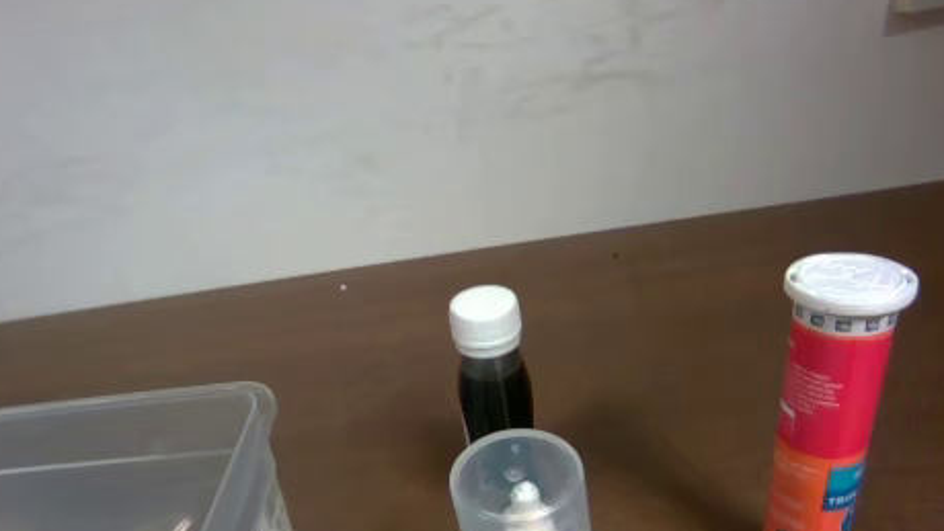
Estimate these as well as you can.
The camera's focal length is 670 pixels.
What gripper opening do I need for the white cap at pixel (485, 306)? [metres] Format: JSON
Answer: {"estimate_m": 0.030}
